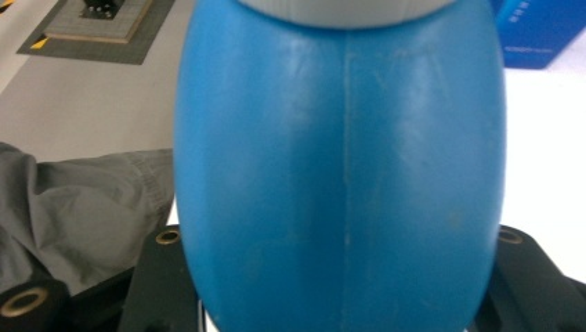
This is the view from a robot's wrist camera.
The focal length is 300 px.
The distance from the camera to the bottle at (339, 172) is 5.1 cm.
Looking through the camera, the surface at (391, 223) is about 5.3 cm away.
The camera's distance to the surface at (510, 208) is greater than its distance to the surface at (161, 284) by 19.7 cm.
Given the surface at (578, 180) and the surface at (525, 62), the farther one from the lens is the surface at (525, 62).
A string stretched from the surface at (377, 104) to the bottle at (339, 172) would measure 1.3 cm.
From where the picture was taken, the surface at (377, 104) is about 4.9 cm away.
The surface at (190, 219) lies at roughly 5.9 cm from the camera.
